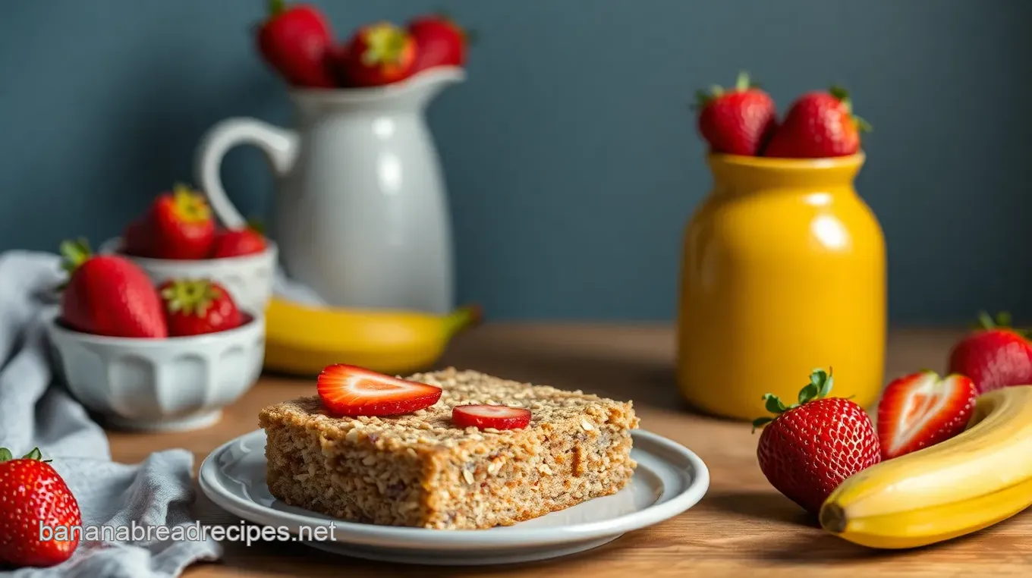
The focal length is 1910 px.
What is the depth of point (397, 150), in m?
1.083
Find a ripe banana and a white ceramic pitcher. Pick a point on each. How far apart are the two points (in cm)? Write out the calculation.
Ripe banana: at (358, 337), depth ≈ 100.9 cm
White ceramic pitcher: at (353, 193), depth ≈ 107.6 cm
Gap in the image plane ≈ 8.0 cm
Depth gap = 107.6 - 100.9 = 6.7 cm
Straight-line distance = √(gap in the image plane² + depth gap²) = √(8.0² + 6.7²) = 10.4 cm
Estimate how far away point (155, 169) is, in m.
1.174
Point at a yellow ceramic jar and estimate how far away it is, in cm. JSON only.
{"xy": [781, 286], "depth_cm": 92.3}
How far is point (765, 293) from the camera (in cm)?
92.5
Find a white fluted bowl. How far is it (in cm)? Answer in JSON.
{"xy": [160, 374], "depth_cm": 89.0}
